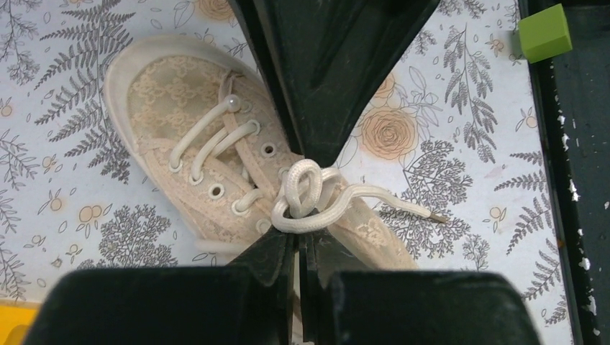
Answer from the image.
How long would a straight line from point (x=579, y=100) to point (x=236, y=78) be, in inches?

about 9.6 inches

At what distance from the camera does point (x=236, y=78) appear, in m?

about 0.183 metres

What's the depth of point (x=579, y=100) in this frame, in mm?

about 223 millimetres

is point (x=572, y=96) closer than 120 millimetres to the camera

no

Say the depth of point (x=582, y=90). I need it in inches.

about 8.8 inches

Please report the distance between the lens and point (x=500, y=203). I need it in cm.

about 21.2 centimetres

